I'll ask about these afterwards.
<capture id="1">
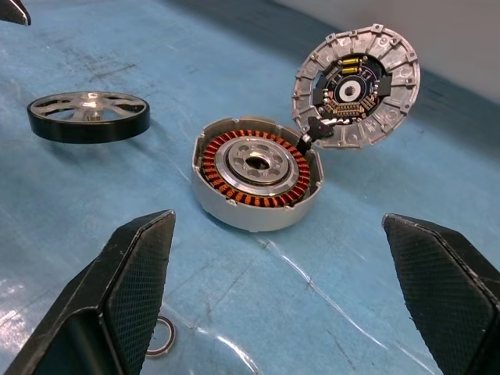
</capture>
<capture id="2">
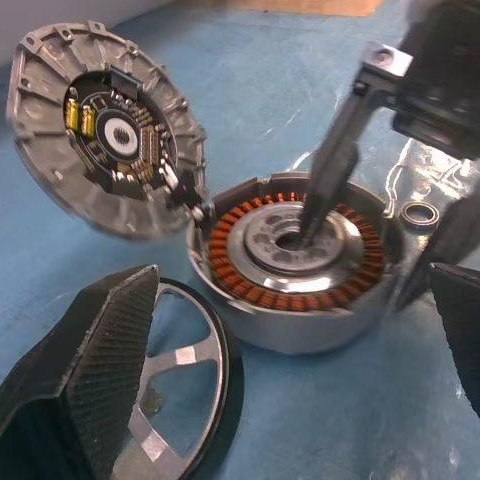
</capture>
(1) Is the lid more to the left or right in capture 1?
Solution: Right
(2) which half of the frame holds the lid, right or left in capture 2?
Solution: Left
